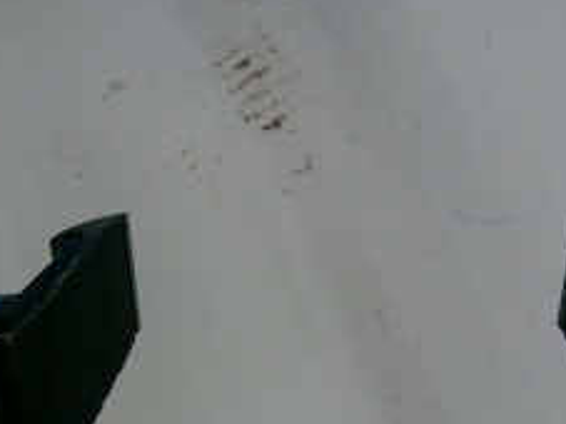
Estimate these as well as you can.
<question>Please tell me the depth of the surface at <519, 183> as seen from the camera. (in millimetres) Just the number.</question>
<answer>306</answer>
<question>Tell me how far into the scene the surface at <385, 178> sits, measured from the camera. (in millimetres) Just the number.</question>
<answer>312</answer>
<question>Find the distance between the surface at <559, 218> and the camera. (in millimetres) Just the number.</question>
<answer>299</answer>
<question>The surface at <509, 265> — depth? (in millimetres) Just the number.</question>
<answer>294</answer>
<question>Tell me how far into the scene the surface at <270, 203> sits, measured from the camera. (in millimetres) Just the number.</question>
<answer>312</answer>
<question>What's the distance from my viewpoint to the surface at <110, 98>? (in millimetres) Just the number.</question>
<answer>337</answer>
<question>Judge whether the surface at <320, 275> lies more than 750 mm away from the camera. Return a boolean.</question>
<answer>false</answer>
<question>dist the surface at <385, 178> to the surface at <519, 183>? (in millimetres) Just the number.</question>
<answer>76</answer>
